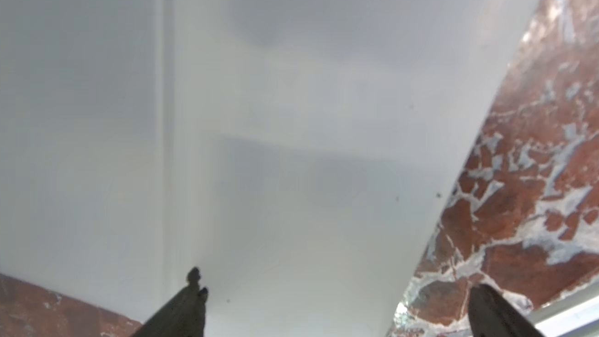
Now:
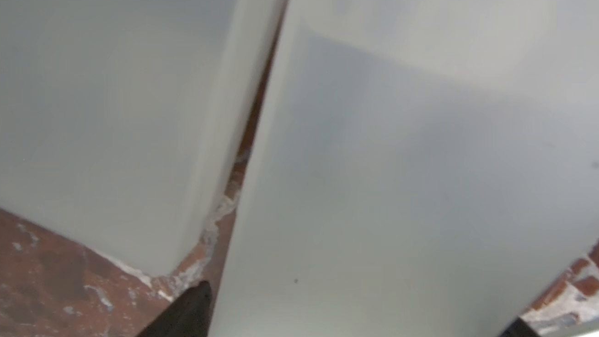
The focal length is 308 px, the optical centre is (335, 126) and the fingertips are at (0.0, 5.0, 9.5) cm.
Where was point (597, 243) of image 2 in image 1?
[484, 259]
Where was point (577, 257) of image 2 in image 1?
[473, 272]
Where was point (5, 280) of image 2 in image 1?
[40, 334]
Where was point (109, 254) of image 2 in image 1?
[116, 310]
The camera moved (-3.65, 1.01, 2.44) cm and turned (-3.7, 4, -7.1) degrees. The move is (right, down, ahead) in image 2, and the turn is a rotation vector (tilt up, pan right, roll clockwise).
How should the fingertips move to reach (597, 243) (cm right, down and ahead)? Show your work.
Same point in image 1: (484, 259)
Lens distortion: small
Without the rotation = (484, 259) rotated by (3.7, -4, 7.1) degrees = (440, 248)
Parallax in x = 440 − 597 = -157 px
Pixels from centre = 440 − 335 = 105 px
Depth = (focal length × move right − pixels from centre × move ahead) ÷ parallax = (308 × (-3.65) − 105 × 2.44) ÷ (-157) = (-1124.2 − 256.2) ÷ (-157) = -1380.4 ÷ (-157) = 8.8 cm
Right of the camera ≈ 7.5 cm
Down from the camera ≈ 3.1 cm
Offset = (right, down, depth) − fingertips = (7.5, 3.1, 8.8) − (0.0, 5.0, 9.5) = (7.5, -1.9, -0.7) cm
If I closed now, would that point be between the fingertips? no
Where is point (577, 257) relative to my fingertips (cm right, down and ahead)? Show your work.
Same point in image 1: (473, 272)
Lens distortion: small
Without the rotation = (473, 272) rotated by (3.7, -4, 7.1) degrees = (428, 259)
Parallax in x = 428 − 577 = -149 px
Pixels from centre = 428 − 335 = 93 px
Depth = (focal length × move right − pixels from centre × move ahead) ÷ parallax = (308 × (-3.65) − 93 × 2.44) ÷ (-149) = (-1124.2 − 226.92) ÷ (-149) = -1351.12 ÷ (-149) = 9.1 cm
Right of the camera ≈ 7.1 cm
Down from the camera ≈ 3.6 cm
Offset = (right, down, depth) − fingertips = (7.1, 3.6, 9.1) − (0.0, 5.0, 9.5) = (7.1, -1.4, -0.4) cm
If I closed now, would that point be between the fingertips? no
